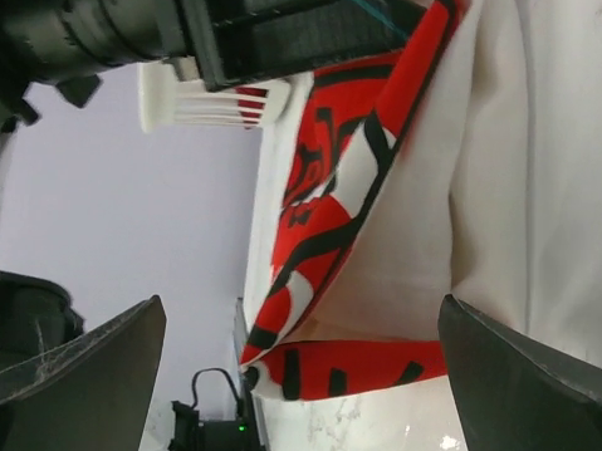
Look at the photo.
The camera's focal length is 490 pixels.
depth of the spot at (466, 118) (meters): 0.19
estimated depth of the spot at (515, 60) (meters): 0.17
the spot at (45, 376) vs the spot at (372, 187) nearer: spot at (45, 376)
line length the spot at (372, 187) to the spot at (322, 221) (meters): 0.02
the spot at (417, 364) depth estimate (meters): 0.17
deeper of the spot at (8, 200) and the spot at (322, 221): spot at (8, 200)
